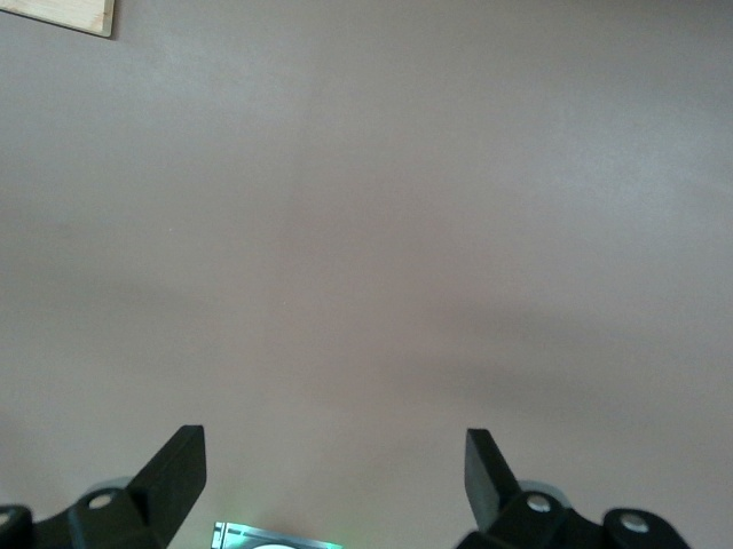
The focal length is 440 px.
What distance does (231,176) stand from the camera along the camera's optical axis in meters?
0.543

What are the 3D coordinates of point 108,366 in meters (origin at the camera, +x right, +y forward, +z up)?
(-0.357, 0.601, -0.124)

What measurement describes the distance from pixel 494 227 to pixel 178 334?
1.432ft

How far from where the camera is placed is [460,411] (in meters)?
0.611

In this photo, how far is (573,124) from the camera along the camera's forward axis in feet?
1.726

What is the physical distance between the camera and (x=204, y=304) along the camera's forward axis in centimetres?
58.0

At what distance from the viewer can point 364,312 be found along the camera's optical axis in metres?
0.581

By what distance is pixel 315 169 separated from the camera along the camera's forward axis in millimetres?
541

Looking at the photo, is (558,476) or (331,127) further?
(558,476)

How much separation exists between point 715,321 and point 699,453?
0.644 ft

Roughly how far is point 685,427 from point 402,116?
1.889ft

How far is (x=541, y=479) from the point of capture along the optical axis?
0.635 metres

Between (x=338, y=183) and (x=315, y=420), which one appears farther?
(x=315, y=420)

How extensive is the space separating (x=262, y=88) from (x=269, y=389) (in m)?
0.387

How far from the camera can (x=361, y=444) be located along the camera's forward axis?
2.049ft

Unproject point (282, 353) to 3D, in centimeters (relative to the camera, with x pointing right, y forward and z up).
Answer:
(-11.7, 59.5, -10.4)

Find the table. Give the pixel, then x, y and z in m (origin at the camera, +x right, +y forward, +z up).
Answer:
(335, 458), at (-0.049, 0.630, -0.260)
